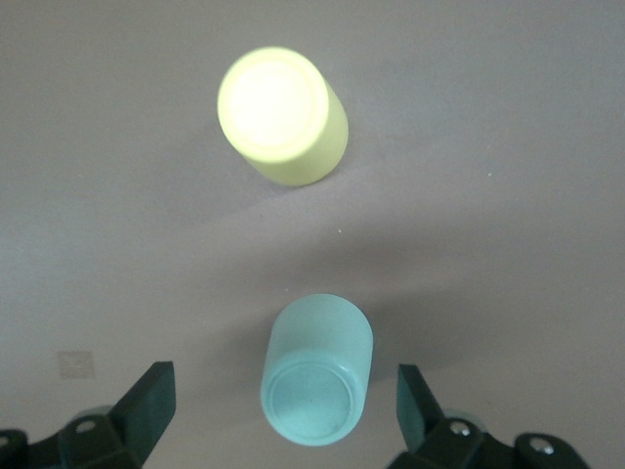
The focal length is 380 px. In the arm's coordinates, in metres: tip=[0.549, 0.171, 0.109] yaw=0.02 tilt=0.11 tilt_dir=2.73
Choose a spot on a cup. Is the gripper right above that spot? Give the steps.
Cup: pixel (316, 370)
Spot straight below the gripper: (304, 334)
Error right in the picture ≈ 0.009 m
Error up in the picture ≈ -0.013 m
Picture right, in the arm's axes = (cos(yaw), sin(yaw)) = (cos(0.02), sin(0.02)) = (1.000, 0.020)
Picture up, in the arm's axes = (-sin(yaw), cos(yaw)) = (-0.020, 1.000)
Move = error right × picture right + error up × picture up = 0.009 × (1.000, 0.020) + (-0.013) × (-0.020, 1.000) = (0.009, -0.013) m
Goal = tip + move = (0.549, 0.171) + (0.009, -0.013) = (0.558, 0.158) m
Length of the move = √(0.009² + (-0.013)²) = 0.016 m
Lined up (within 0.02 m)? 0.016 < 0.02, so yes
